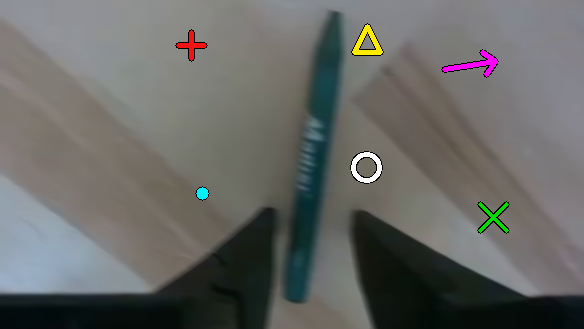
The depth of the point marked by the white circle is 0.104 m.
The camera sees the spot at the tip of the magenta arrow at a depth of 0.097 m.
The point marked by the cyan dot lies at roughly 0.105 m from the camera.
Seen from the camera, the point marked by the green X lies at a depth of 0.111 m.
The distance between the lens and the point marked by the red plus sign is 0.092 m.
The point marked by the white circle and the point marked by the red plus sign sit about 0.061 m from each other.
